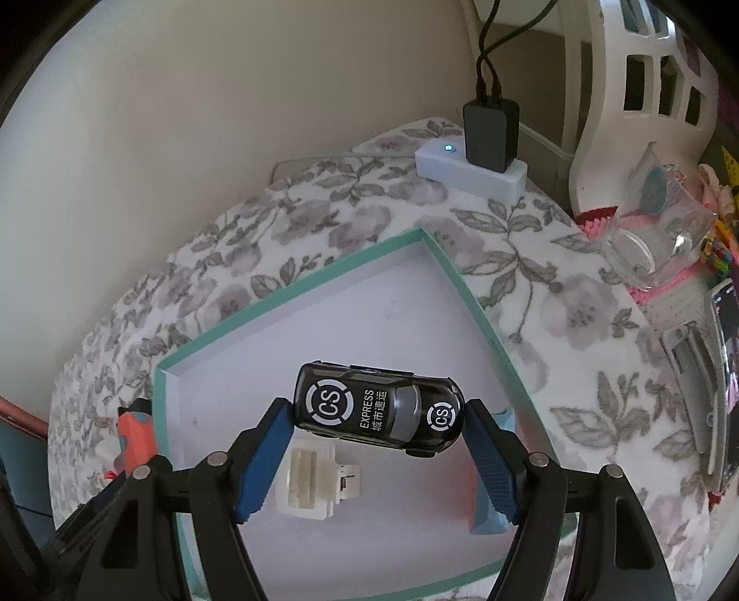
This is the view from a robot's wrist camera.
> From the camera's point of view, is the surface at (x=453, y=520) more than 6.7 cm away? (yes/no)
Yes
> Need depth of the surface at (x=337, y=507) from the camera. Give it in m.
About 0.163 m
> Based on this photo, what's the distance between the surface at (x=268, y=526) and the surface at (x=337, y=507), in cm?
About 6.3 cm
